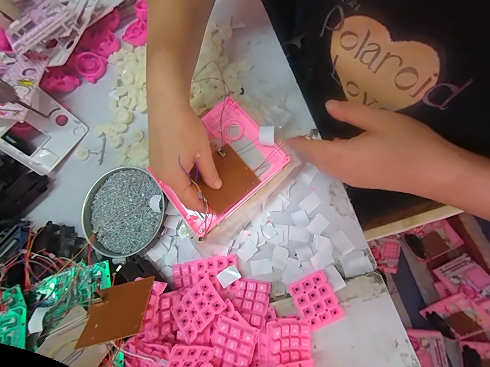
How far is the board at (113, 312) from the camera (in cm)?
25.8
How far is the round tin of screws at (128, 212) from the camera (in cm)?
35.3
